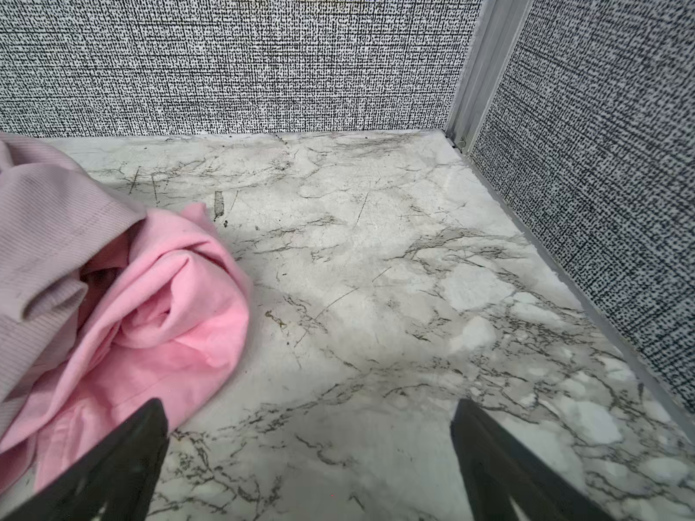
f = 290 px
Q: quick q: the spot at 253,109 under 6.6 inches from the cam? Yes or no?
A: no
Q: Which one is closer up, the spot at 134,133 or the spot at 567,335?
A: Should be the spot at 567,335.
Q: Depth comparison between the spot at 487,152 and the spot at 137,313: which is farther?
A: The more distant is the spot at 487,152.
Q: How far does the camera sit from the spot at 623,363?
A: 8.5 inches.
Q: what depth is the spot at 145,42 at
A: Somewhere near 12.7 inches.
